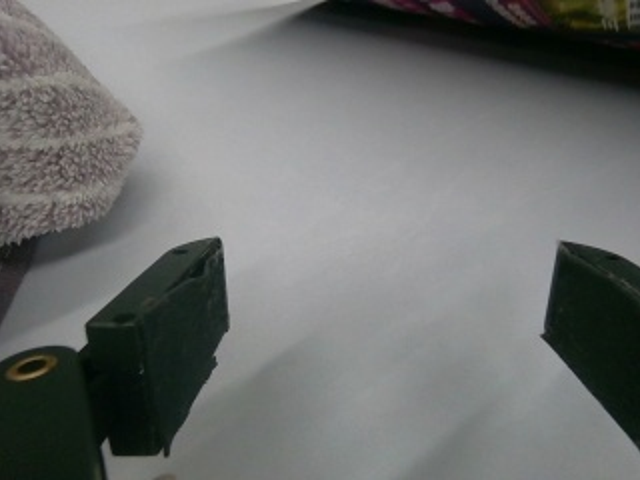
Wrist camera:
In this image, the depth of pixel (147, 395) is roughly 67 mm.
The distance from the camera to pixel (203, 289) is 82 mm.
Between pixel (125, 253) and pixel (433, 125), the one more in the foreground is pixel (125, 253).
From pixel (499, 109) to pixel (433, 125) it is 34 mm.
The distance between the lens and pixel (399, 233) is 144 mm.
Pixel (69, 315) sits 124 mm from the camera.
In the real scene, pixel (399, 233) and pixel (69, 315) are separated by 101 mm, point to point.
